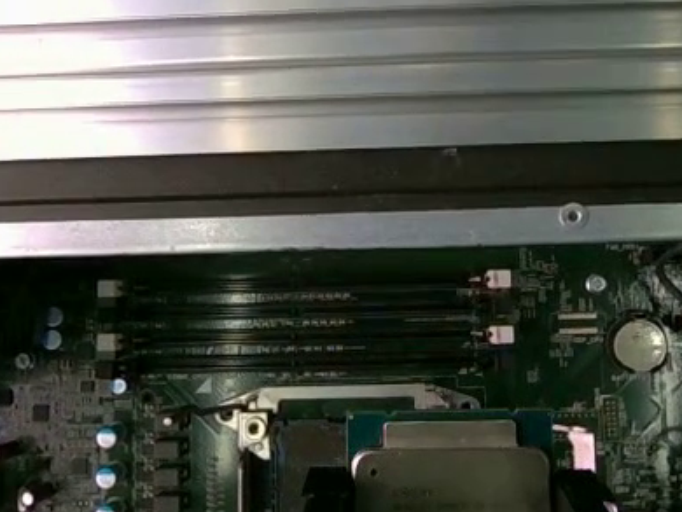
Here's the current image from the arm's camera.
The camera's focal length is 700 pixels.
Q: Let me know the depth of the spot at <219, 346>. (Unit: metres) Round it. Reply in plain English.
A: The spot at <219, 346> sits about 0.28 m away.
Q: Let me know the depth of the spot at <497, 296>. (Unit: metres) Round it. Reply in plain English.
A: The spot at <497, 296> sits about 0.27 m away.
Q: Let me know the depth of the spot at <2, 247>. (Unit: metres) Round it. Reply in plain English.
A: The spot at <2, 247> sits about 0.13 m away.
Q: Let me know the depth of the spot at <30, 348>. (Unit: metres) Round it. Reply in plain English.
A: The spot at <30, 348> sits about 0.29 m away.
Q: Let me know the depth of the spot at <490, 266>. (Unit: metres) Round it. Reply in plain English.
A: The spot at <490, 266> sits about 0.27 m away.
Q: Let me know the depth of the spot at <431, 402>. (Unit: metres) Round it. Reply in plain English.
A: The spot at <431, 402> sits about 0.27 m away.
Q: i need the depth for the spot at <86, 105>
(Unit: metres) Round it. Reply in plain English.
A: 0.32 m or so.
